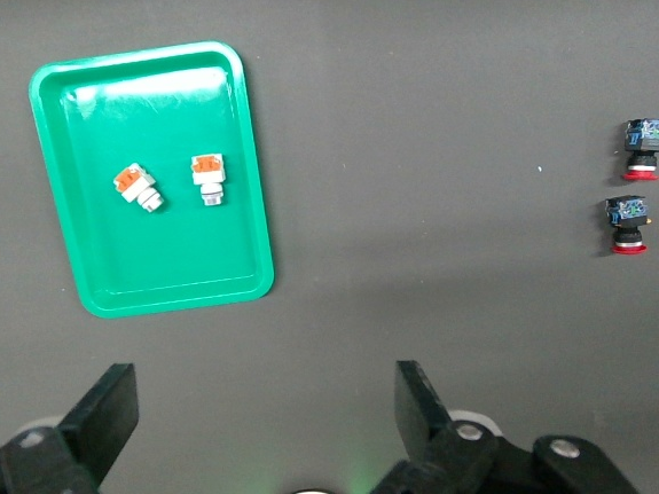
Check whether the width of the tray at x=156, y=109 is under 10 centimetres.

no

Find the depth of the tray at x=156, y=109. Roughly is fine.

Looks like 57 centimetres.

